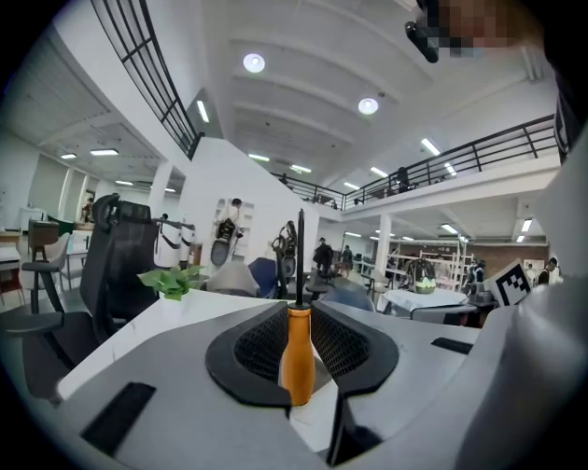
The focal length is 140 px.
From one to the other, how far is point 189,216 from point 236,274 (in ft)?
9.34

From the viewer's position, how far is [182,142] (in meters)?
2.72

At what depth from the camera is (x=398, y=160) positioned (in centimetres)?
502.7

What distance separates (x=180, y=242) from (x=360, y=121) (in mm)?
6714

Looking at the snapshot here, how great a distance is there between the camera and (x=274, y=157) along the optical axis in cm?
707.2

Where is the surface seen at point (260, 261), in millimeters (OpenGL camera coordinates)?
(-431, -348, -1795)

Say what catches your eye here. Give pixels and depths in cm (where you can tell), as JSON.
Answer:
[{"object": "screwdriver", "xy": [297, 353], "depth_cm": 8.6}, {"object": "thin dark shaft", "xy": [301, 257]}]

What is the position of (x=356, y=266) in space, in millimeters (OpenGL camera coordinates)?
(2945, -1495, -6301)

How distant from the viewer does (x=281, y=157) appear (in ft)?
22.93

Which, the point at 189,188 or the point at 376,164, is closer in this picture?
the point at 189,188

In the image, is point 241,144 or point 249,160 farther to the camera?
point 241,144

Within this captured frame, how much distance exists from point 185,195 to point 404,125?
7248 mm

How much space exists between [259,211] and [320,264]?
6.791ft

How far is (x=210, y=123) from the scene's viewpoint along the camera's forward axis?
408.9cm

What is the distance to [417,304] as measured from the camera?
0.92 meters

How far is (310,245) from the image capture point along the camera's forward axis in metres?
3.99

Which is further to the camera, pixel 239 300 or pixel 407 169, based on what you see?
pixel 407 169

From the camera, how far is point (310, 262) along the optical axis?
12.921 feet
